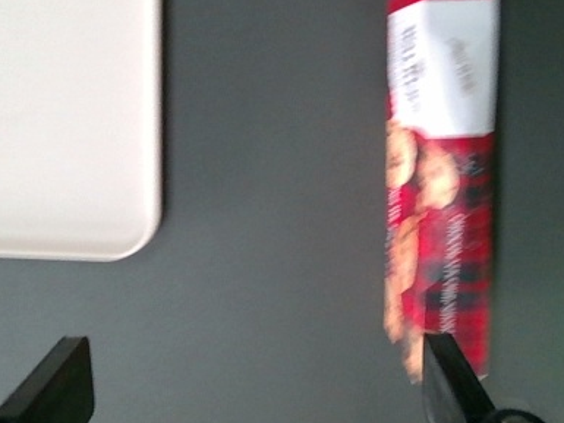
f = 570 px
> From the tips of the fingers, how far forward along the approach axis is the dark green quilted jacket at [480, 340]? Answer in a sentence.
I don't see a dark green quilted jacket.
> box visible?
Yes.
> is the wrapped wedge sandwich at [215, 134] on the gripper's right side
I can't answer that: there isn't a wrapped wedge sandwich in the photo.
